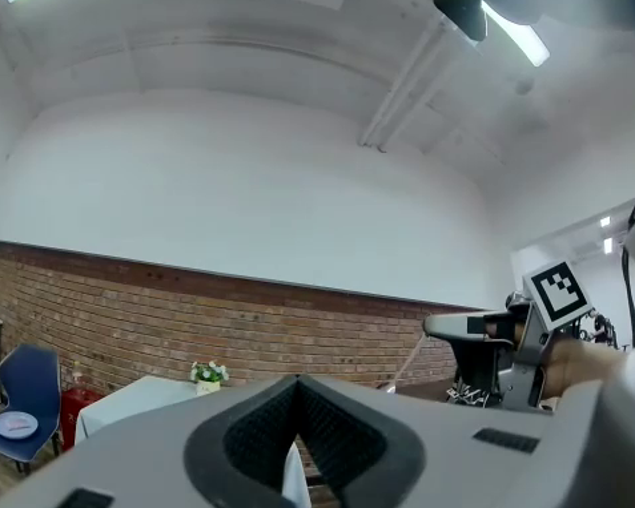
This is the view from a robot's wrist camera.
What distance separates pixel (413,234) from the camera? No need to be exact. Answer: approx. 159 cm
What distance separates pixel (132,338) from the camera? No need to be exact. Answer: approx. 84 cm
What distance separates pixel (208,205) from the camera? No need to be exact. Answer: approx. 111 cm
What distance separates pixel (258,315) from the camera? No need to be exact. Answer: approx. 115 cm
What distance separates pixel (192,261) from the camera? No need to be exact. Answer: approx. 99 cm
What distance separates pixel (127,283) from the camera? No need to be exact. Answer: approx. 92 cm
